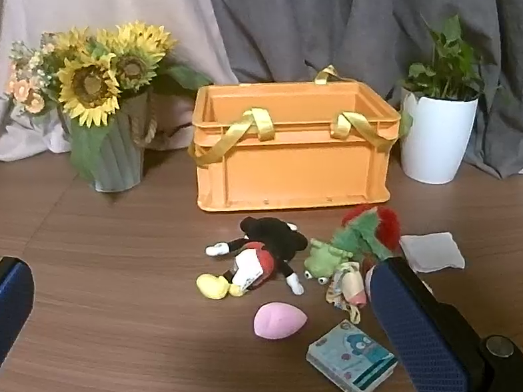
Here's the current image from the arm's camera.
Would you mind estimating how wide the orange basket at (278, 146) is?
Close to 290 millimeters.

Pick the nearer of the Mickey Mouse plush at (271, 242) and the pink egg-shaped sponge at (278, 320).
The pink egg-shaped sponge is nearer.

